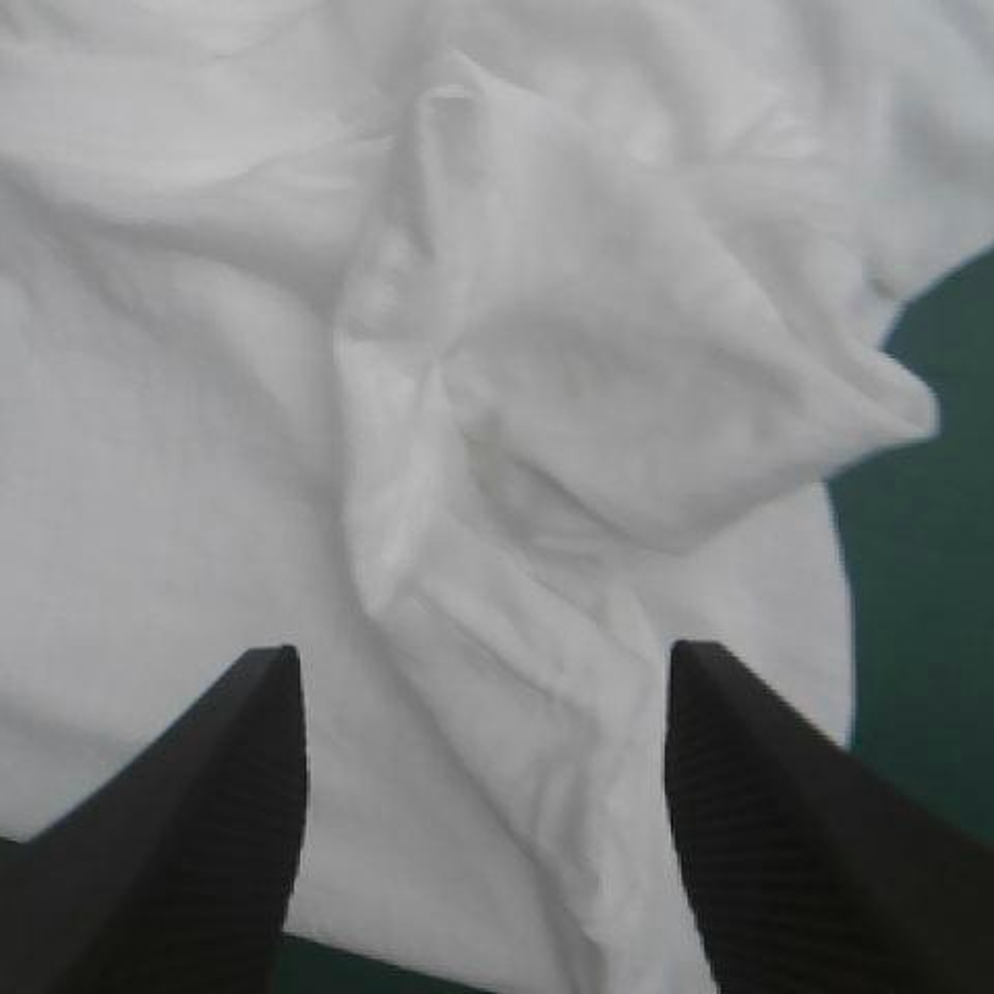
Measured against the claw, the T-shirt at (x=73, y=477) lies left.
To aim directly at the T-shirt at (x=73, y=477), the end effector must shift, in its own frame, down.
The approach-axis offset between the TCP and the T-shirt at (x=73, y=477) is 5 inches.
